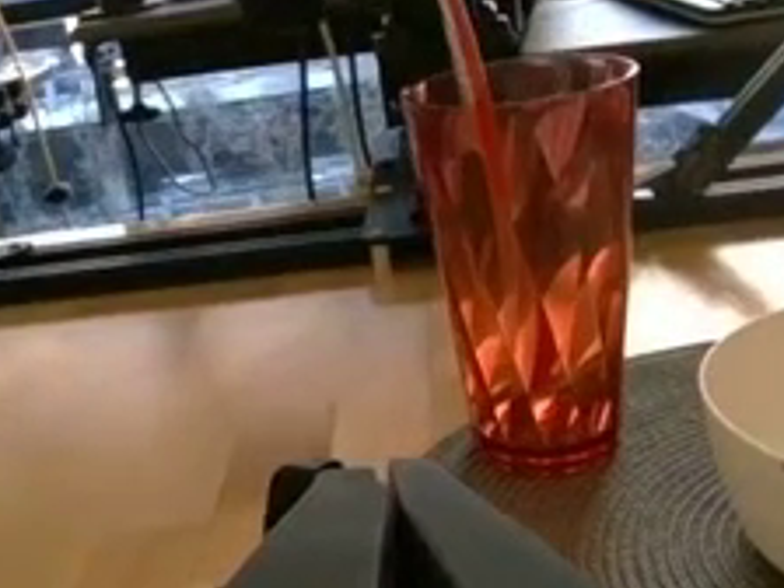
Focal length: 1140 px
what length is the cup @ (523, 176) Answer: 175 mm
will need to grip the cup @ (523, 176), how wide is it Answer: 75 mm
